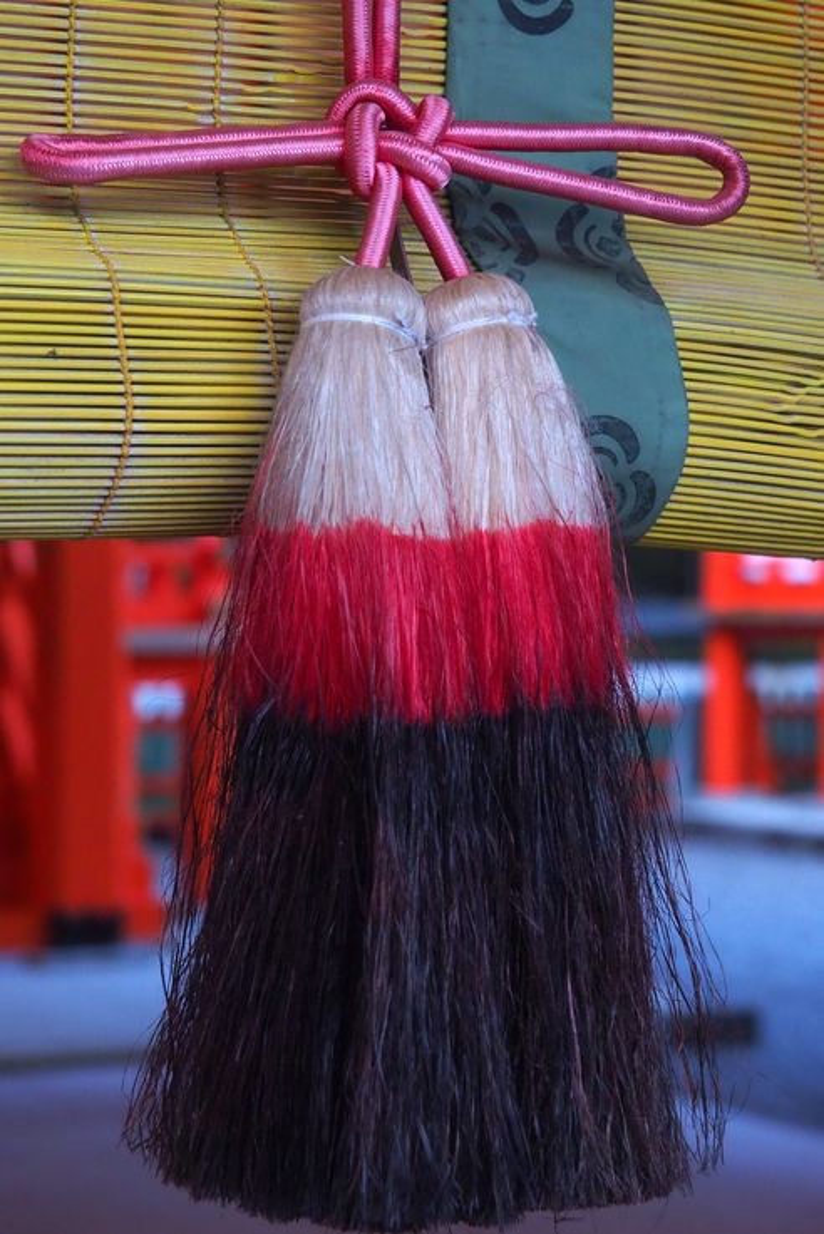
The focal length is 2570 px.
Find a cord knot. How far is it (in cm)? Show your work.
Position in the image: (391, 136)
Opposite edges: (329, 109), (451, 168)
Span in the image = √((451 - 329)² + (168 - 109)²) = 136 px
True span ≈ 4.4 cm
Distance from the camera = focal length · true span / span in the image = 2570 · 4.4 / 136 = 83.1 cm
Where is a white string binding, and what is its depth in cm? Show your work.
Position in the image: (367, 322)
Opposite edges: (307, 317), (422, 340)
Span in the image = √((422 - 307)² + (340 - 317)²) = 117 px
True span ≈ 3.7 cm
Distance from the camera = focal length · true span / span in the image = 2570 · 3.7 / 117 = 81.3 cm
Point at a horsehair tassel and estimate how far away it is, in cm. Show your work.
Position in the image: (568, 777)
Opposite edges: (488, 275), (635, 1199)
Span in the image = √((635 - 488)² + (1199 - 275)²) = 936 px
True span ≈ 29.1 cm
Distance from the camera = focal length · true span / span in the image = 2570 · 29.1 / 936 = 79.9 cm
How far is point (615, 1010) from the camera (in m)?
0.79
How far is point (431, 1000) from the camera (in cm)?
76.4
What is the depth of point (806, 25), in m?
0.96
